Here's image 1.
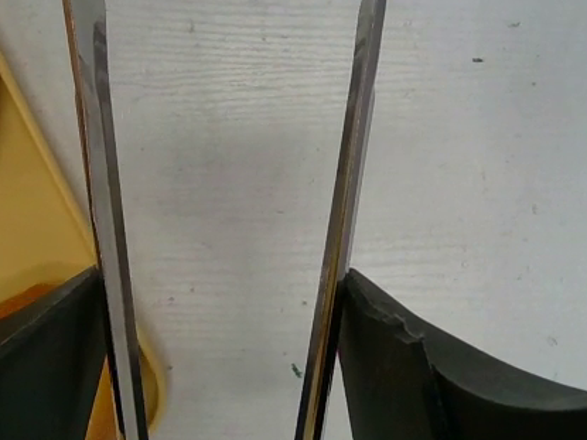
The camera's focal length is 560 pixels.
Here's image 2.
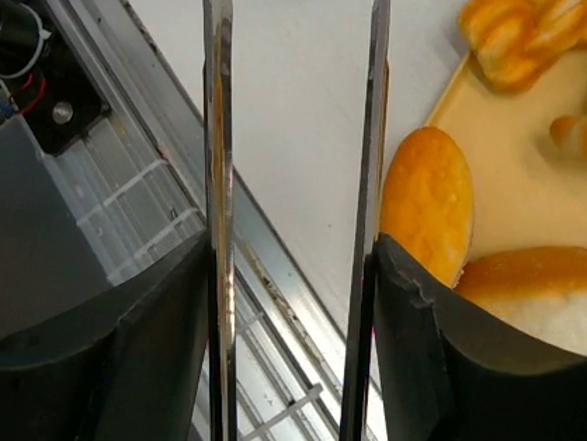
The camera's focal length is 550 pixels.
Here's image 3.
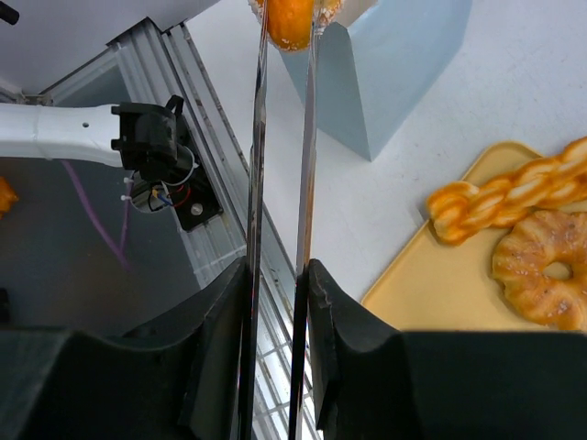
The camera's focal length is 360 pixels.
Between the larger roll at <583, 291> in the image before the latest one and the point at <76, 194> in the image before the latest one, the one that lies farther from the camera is the point at <76, 194> in the image before the latest one.
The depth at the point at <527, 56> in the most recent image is 18.7 in.
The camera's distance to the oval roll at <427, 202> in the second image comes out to 13.2 in.
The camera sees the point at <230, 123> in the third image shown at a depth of 22.6 in.
